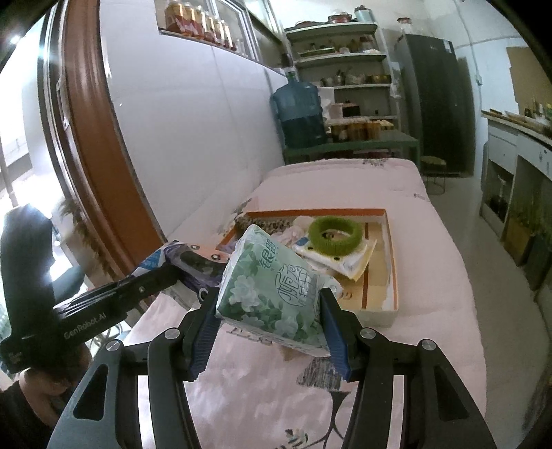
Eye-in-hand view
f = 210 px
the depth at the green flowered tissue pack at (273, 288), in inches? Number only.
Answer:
4.0
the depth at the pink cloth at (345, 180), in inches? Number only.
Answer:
23.1
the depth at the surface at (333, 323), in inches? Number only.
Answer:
3.3
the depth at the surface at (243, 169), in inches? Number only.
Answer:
28.6
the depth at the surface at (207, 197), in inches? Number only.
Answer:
21.0
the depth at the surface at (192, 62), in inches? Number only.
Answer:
16.8
